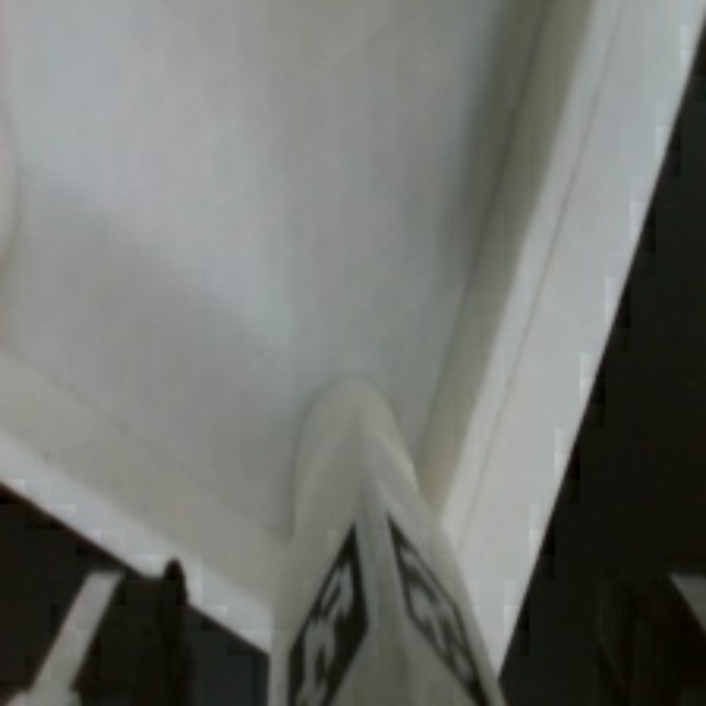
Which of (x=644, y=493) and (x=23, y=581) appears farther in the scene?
(x=644, y=493)

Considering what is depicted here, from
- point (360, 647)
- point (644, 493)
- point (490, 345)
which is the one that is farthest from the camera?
point (644, 493)

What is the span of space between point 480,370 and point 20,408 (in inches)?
4.59

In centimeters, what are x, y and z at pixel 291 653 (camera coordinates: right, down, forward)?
(-1.2, 3.2, 9.2)

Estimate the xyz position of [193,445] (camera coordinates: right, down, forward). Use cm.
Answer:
(-4.9, 1.6, 14.7)

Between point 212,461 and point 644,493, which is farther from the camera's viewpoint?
point 644,493

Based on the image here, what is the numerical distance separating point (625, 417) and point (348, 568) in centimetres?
11.8

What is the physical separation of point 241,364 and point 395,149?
5.7 cm

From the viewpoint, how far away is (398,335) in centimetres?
15.1

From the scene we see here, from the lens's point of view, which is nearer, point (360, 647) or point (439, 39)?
point (360, 647)

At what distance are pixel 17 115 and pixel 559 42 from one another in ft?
0.469

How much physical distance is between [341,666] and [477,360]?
7.0 cm

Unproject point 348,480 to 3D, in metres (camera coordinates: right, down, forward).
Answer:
(-0.002, 0.016, 0.109)

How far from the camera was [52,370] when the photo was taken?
0.457 ft

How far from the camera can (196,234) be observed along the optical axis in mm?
140

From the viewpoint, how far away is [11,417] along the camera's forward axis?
120 millimetres

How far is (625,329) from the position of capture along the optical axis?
0.532 feet

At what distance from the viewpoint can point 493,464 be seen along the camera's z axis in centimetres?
13.1

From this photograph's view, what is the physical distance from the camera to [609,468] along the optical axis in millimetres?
168

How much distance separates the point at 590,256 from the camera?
127mm

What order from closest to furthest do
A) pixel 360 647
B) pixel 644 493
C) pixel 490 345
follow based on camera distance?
pixel 360 647 → pixel 490 345 → pixel 644 493

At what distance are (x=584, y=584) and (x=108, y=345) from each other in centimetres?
15.9

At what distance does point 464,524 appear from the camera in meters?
0.133
